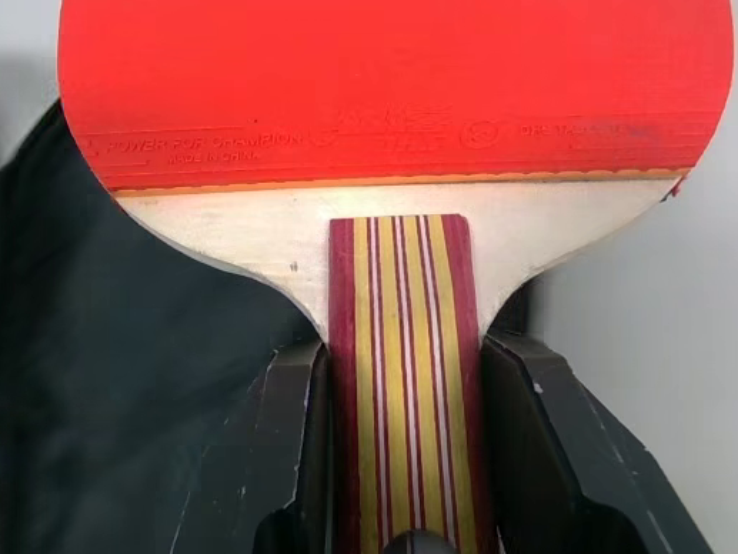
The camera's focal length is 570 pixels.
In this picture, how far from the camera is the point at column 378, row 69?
4.5 inches
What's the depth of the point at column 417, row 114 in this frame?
4.4 inches
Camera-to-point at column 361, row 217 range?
4.2 inches
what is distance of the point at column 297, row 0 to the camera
4.5 inches
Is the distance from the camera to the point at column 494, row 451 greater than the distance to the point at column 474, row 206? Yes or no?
no
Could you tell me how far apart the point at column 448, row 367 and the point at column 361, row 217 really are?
1.3 inches
